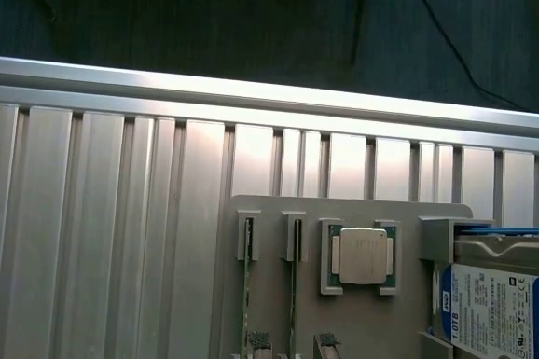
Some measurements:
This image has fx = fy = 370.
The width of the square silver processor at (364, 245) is 3.7 centimeters.
